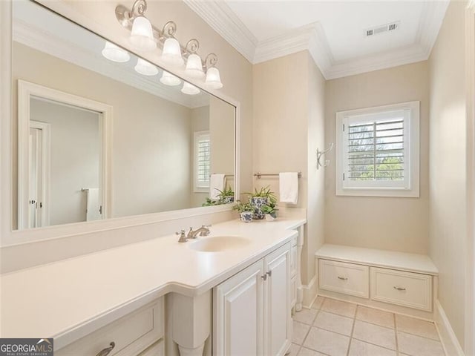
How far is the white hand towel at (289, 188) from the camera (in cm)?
228.5
